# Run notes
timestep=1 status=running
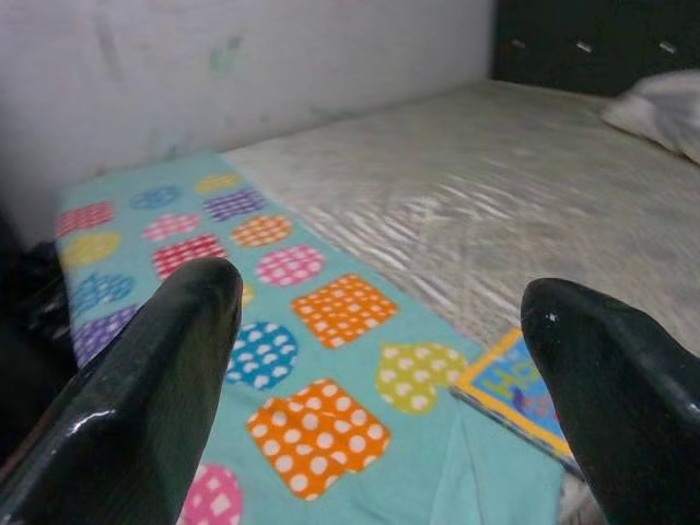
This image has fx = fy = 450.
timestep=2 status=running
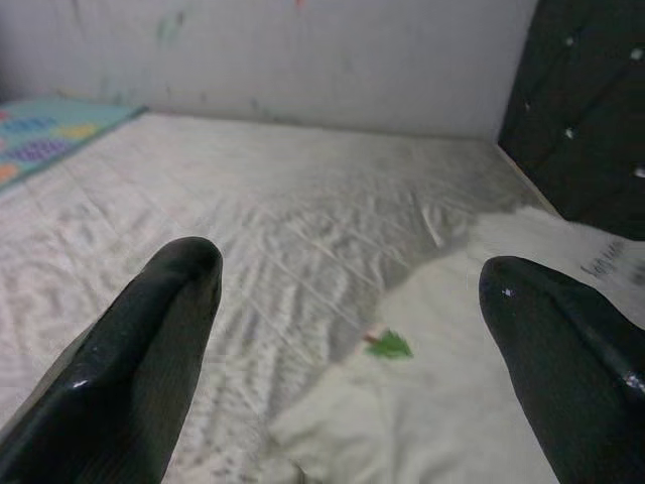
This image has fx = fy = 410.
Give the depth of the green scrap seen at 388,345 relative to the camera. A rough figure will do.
around 382 mm
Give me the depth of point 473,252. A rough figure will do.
around 496 mm
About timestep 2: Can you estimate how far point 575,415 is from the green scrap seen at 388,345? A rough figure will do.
around 319 mm
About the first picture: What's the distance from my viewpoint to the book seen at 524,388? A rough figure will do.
around 509 mm
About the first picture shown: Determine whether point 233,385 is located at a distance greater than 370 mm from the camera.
yes
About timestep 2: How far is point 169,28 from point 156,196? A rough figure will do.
around 692 mm
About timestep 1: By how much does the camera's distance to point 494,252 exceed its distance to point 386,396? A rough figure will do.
around 240 mm
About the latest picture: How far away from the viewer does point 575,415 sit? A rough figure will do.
around 70 mm
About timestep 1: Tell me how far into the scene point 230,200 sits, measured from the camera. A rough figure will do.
around 1019 mm
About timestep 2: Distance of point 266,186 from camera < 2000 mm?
yes
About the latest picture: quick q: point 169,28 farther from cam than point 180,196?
yes
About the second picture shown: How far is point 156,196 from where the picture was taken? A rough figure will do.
around 874 mm
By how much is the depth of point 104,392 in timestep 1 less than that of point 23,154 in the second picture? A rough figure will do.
949 mm
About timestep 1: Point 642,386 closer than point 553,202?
yes
